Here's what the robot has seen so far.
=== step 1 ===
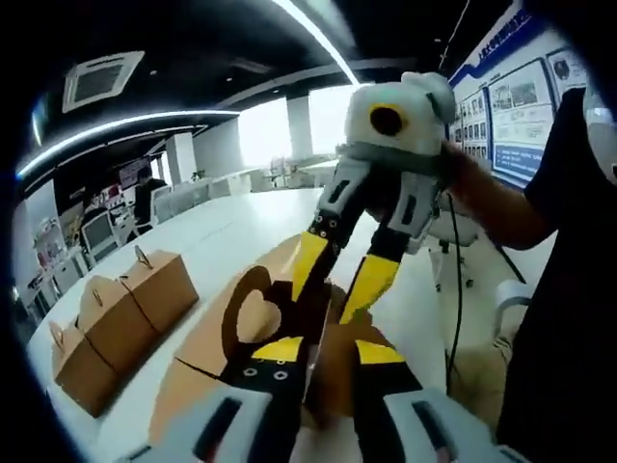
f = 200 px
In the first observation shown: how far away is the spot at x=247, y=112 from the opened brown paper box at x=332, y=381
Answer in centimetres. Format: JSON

{"result_cm": 562.4}

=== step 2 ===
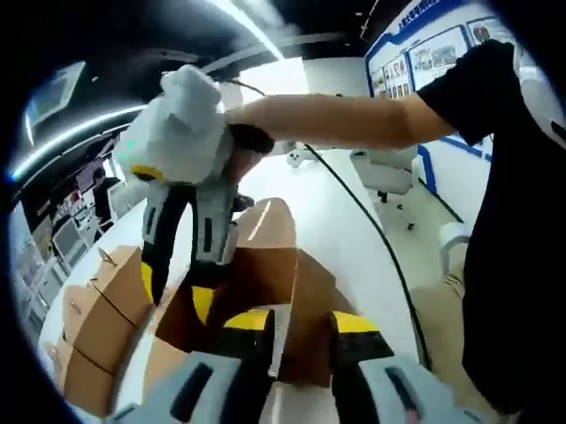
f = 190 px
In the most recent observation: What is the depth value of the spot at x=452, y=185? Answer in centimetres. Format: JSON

{"result_cm": 127.2}

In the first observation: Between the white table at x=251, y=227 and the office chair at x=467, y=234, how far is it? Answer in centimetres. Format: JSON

{"result_cm": 120.0}

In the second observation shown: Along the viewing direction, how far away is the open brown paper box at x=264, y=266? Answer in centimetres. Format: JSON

{"result_cm": 15.9}

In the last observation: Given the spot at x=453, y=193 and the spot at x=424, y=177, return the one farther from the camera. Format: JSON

{"result": "spot at x=424, y=177"}

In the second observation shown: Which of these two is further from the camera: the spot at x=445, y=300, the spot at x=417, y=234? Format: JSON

{"result": "spot at x=417, y=234"}

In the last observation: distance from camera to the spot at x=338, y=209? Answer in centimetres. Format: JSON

{"result_cm": 35.6}

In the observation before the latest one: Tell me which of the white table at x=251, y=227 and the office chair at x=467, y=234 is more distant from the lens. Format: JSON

{"result": "office chair"}

